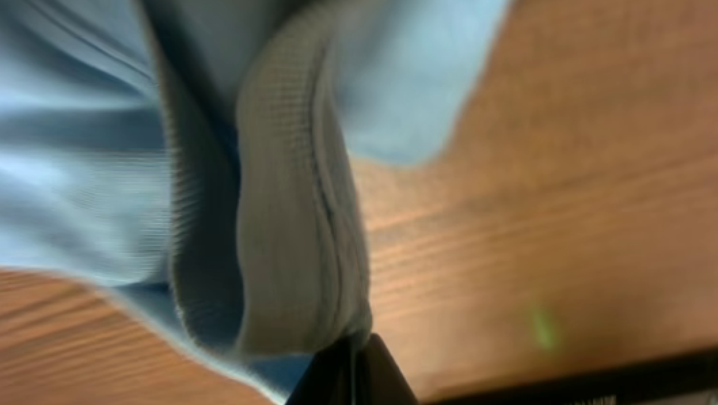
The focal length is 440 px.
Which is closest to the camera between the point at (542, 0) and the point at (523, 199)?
The point at (542, 0).
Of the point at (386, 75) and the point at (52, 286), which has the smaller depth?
The point at (386, 75).
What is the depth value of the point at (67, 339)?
209mm.
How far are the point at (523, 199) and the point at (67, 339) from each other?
221mm.
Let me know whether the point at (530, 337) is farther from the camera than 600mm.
No.
